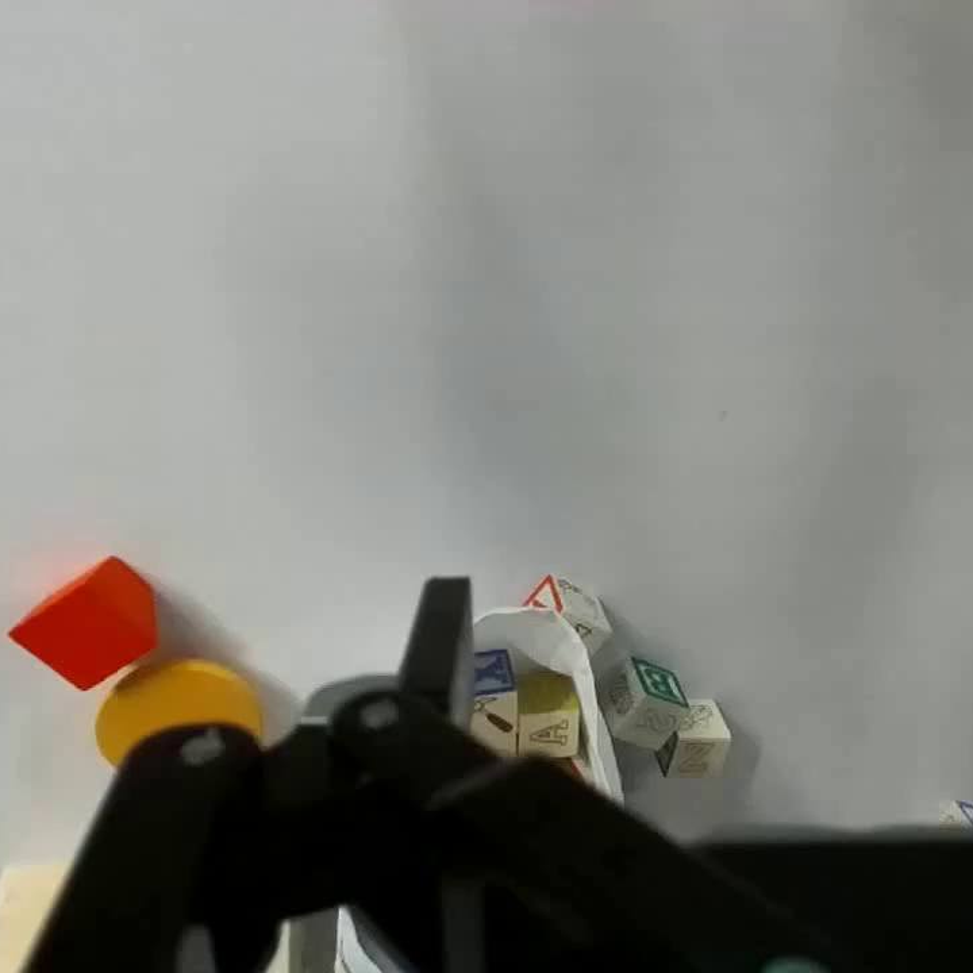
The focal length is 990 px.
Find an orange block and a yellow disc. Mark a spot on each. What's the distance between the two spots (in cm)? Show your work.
Orange block: at (84, 630), depth ≈ 39.9 cm
Yellow disc: at (175, 693), depth ≈ 43.6 cm
Offset across the image ≈ 4.0 cm
Depth offset = 43.6 − 39.9 = 3.7 cm
Straight-line distance = √(offset across the image² + depth offset²) = √(4.0² + 3.7²) = 5.4 cm
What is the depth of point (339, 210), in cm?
36.7
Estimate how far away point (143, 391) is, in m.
0.39
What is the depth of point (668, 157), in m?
0.38
